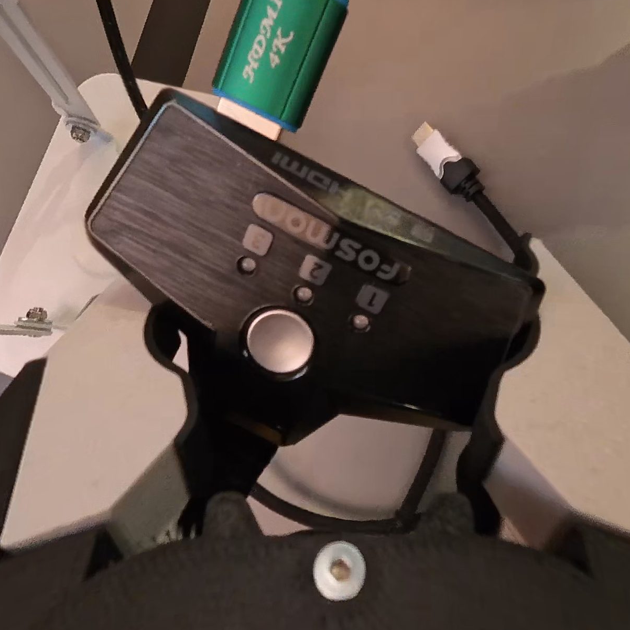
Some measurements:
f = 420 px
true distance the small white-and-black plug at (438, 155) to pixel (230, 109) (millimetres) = 194
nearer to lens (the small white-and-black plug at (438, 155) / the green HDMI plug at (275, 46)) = green HDMI plug
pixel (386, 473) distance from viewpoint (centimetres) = 25.0
